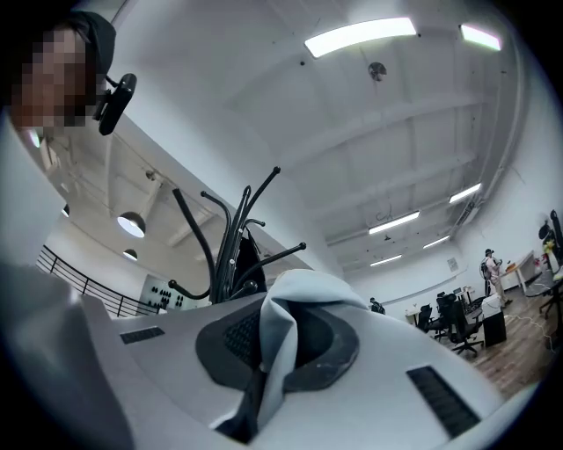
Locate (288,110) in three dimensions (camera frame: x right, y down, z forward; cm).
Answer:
(10.0, -179.7, 167.0)

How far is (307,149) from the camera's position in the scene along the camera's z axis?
215.8cm

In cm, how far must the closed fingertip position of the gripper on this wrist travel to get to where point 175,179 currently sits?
119.7

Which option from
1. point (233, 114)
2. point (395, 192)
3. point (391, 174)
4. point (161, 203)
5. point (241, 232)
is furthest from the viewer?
point (161, 203)

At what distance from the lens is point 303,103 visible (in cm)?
157.4

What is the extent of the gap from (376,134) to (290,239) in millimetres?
2420

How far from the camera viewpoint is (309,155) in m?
2.222

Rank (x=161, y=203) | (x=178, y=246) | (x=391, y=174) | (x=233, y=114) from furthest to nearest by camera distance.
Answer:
(x=178, y=246) → (x=161, y=203) → (x=391, y=174) → (x=233, y=114)

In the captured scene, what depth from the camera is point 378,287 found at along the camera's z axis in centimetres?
443.7

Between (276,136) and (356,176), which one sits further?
(356,176)

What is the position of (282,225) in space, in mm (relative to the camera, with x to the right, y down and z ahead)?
(5, -13, 1881)

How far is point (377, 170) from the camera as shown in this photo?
233.5 cm

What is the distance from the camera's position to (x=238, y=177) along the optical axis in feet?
4.516

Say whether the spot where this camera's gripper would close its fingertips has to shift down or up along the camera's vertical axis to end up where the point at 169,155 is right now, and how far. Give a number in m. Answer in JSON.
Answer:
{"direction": "up", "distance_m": 0.551}

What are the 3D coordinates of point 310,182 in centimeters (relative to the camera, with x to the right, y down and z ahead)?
(59.9, -92.8, 268.6)

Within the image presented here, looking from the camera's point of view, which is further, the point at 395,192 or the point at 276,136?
the point at 395,192

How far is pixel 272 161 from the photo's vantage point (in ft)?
7.495

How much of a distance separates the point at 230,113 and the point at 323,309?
2571 millimetres

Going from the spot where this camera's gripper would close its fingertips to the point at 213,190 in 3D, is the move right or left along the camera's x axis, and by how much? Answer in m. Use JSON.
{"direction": "left", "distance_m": 0.548}

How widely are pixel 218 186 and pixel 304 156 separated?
1805mm

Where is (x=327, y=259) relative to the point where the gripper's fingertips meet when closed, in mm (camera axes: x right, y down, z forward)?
(1268, 879, 3441)

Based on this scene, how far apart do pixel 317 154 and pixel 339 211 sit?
1622 mm

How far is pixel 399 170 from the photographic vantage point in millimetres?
2246

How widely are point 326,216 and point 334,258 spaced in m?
1.855

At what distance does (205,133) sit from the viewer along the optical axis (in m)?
1.104

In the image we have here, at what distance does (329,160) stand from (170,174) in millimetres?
2463

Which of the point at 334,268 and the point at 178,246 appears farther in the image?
the point at 178,246
